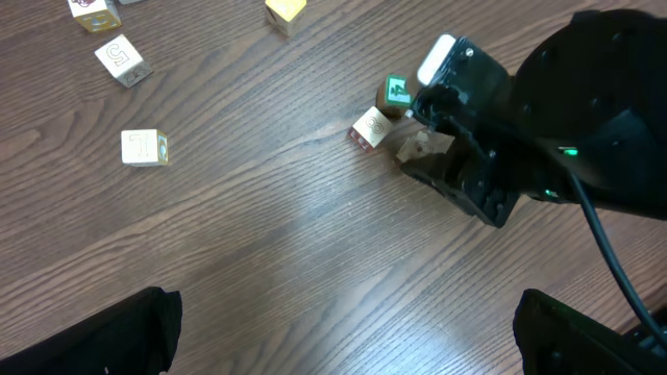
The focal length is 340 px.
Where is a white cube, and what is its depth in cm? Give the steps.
Location: (143, 148)
Opposite edges: (144, 129), (144, 166)
Size in pixels = 166 - 129 = 37 px
Real size ~ 3.3 cm
Depth = focal length * real size / size in pixels = 340 * 3.3 / 37 = 30.3 cm
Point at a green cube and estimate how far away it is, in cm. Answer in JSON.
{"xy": [396, 93], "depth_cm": 33.5}
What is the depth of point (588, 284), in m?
0.386
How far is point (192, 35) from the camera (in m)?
0.342
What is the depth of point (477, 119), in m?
0.217
